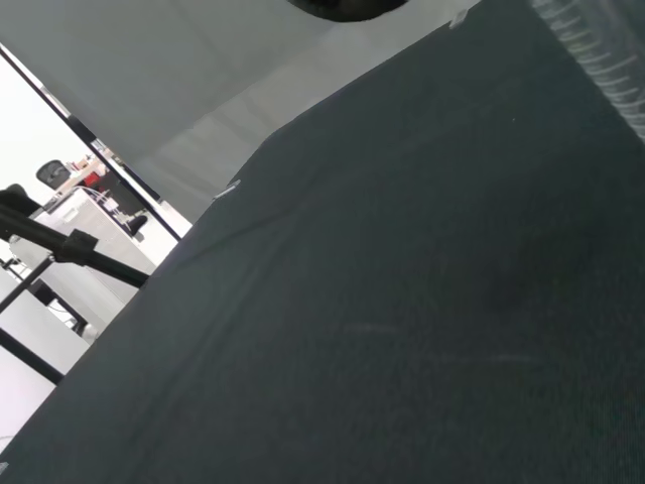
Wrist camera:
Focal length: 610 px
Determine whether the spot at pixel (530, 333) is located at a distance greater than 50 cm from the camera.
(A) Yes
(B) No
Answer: B
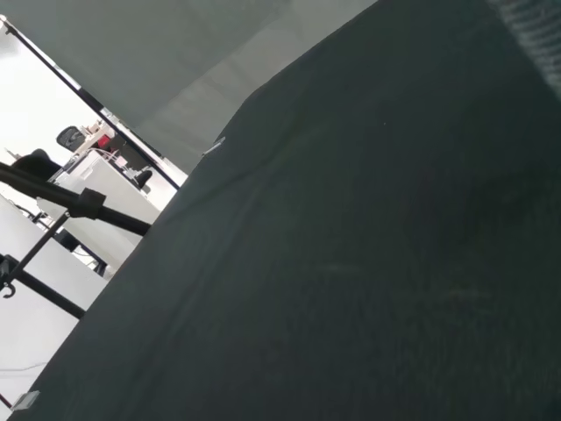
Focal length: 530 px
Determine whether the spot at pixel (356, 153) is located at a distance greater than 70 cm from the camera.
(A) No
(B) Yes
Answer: A
